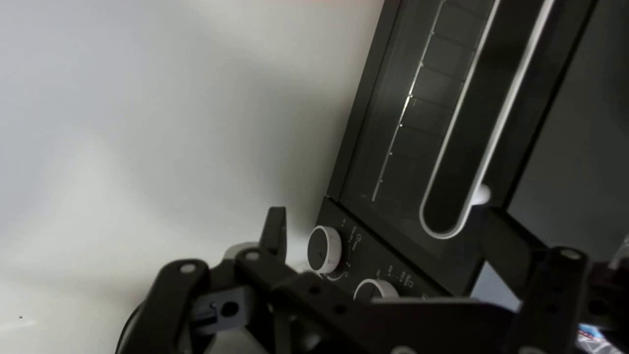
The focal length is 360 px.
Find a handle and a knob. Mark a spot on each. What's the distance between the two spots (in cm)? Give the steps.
Handle: pixel (516, 22), depth ≈ 16.6 cm
Knob: pixel (324, 244), depth ≈ 32.1 cm
Gap across the image ≈ 15.5 cm
Depth gap = 32.1 − 16.6 = 15.5 cm
Straight-line distance = √(gap across the image² + depth gap²) = √(15.5² + 15.5²) = 21.9 cm
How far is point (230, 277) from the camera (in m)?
0.113
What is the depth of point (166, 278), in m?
0.103
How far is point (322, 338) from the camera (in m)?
0.080
